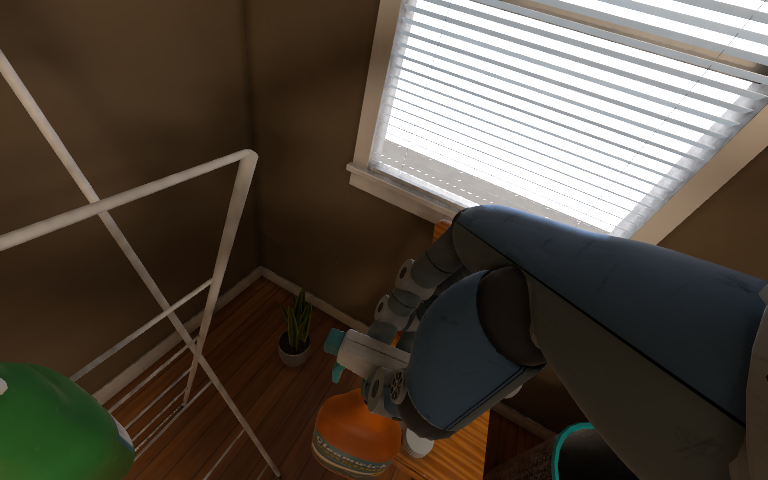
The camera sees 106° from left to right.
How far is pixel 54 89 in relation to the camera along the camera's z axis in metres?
0.640

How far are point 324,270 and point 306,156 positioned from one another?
0.585 metres

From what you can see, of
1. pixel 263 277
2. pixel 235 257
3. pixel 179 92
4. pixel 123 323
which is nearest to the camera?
pixel 179 92

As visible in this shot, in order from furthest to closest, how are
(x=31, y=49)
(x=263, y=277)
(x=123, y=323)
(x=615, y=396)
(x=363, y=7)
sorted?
(x=263, y=277)
(x=123, y=323)
(x=363, y=7)
(x=31, y=49)
(x=615, y=396)

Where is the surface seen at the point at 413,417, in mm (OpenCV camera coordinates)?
(14, 87, 142)

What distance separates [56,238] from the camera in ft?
2.506

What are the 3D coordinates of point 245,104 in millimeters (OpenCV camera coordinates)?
(-530, -518, 1107)

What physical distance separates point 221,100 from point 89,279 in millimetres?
704

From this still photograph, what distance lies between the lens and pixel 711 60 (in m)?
0.613

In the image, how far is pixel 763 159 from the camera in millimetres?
614

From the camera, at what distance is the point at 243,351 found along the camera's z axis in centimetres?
138.8

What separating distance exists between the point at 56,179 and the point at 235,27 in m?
0.670

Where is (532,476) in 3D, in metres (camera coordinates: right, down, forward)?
(0.455, 0.725, 0.887)

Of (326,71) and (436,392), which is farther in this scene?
(326,71)

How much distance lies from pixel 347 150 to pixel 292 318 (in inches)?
26.89

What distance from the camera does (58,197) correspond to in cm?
73.0

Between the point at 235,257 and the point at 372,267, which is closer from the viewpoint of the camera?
the point at 372,267

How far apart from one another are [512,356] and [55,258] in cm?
115.3

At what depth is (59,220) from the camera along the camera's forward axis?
0.538 ft

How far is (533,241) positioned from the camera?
11.2 centimetres

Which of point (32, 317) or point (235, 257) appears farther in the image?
point (235, 257)

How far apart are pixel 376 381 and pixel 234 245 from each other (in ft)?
4.636

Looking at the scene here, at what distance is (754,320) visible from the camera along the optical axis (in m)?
0.056
